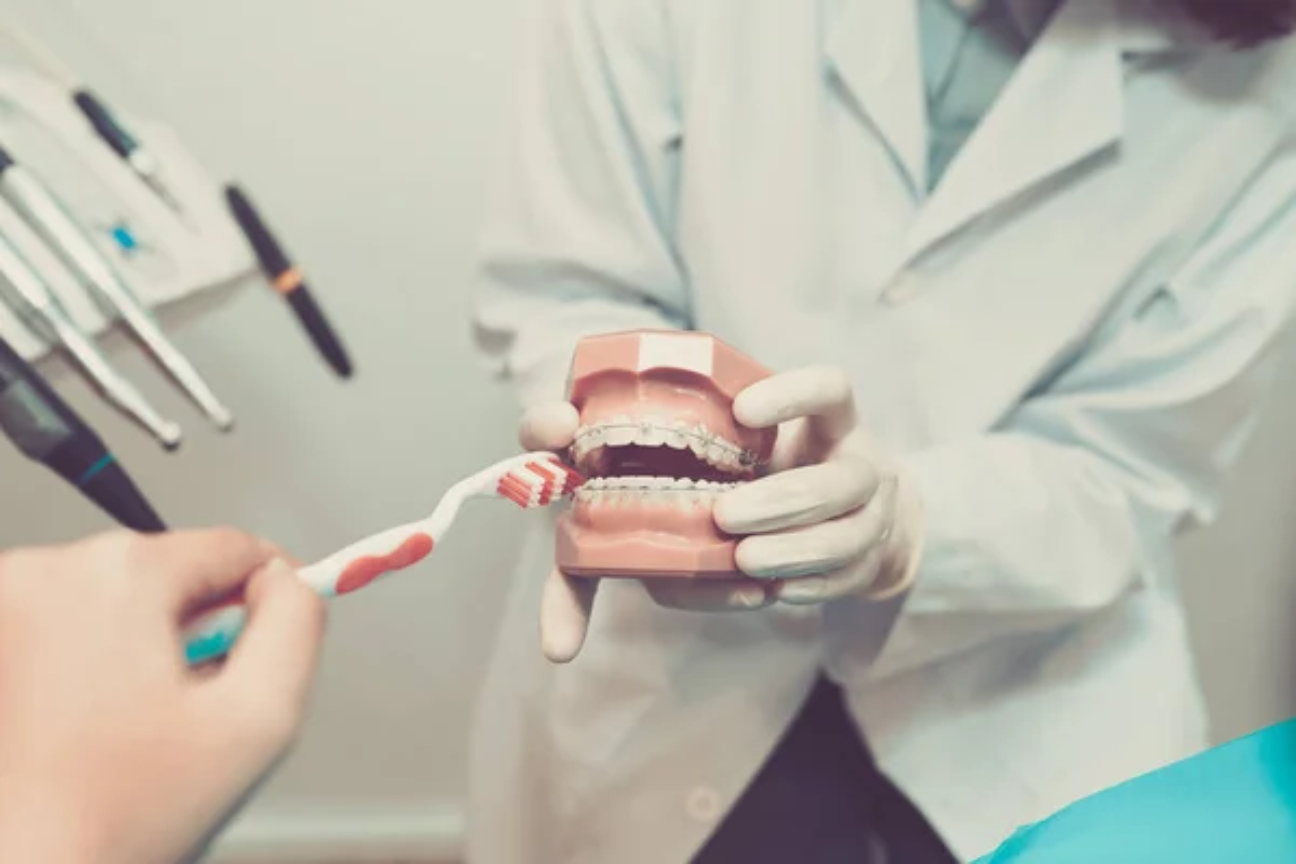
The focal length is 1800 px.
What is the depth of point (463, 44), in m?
0.79
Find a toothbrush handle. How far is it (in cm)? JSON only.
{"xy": [320, 579], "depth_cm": 49.1}
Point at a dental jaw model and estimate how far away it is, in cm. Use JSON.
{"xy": [657, 454], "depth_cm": 55.6}
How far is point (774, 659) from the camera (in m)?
0.72
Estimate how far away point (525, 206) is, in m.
0.71
